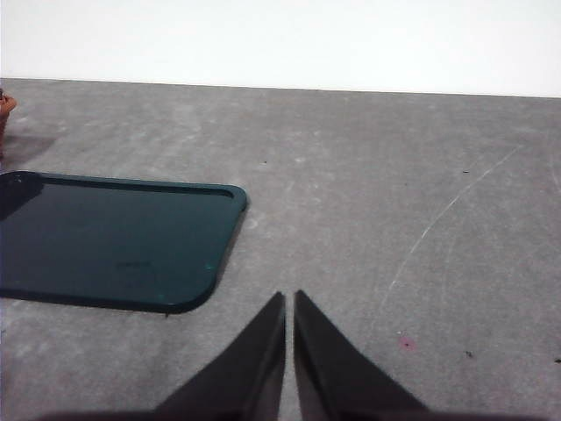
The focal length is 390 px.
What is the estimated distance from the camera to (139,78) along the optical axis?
0.71 metres

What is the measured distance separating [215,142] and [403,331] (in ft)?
1.12

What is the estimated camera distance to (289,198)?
0.39 metres

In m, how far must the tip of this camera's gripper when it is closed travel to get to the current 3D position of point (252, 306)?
0.16

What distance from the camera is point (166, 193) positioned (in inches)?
15.50

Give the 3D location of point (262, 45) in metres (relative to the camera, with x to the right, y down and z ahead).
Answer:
(-0.041, -0.272, 0.656)

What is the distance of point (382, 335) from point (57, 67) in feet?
2.44

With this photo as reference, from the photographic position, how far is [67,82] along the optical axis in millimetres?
726

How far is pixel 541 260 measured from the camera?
0.32 m

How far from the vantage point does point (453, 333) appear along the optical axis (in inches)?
10.06

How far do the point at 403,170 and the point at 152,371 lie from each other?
326 mm

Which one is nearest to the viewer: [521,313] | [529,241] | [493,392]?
[493,392]

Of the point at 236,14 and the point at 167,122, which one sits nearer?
the point at 167,122

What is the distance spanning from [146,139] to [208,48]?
24.3cm

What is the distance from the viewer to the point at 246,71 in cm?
68.1

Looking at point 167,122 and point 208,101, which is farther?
point 208,101

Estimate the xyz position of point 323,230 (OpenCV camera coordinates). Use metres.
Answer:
(0.032, 0.019, 0.349)

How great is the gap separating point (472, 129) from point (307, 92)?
274 mm

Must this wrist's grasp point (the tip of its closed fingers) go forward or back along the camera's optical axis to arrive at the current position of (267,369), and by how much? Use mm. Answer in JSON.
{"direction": "back", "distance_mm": 39}

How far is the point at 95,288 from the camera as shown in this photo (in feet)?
0.93

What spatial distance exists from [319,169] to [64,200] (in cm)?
26.1

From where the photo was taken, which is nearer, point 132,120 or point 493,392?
point 493,392

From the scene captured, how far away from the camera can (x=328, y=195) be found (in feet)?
1.31

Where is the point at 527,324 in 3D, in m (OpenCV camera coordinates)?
(0.159, 0.076, 0.262)

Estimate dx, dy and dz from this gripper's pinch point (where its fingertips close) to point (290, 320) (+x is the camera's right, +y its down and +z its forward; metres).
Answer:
(0.001, 0.045, 0.142)

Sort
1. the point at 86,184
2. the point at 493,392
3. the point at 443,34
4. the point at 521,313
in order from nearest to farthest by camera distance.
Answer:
1. the point at 493,392
2. the point at 521,313
3. the point at 86,184
4. the point at 443,34

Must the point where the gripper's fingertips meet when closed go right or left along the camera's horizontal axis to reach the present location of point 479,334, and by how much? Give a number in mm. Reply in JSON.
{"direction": "right", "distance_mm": 123}
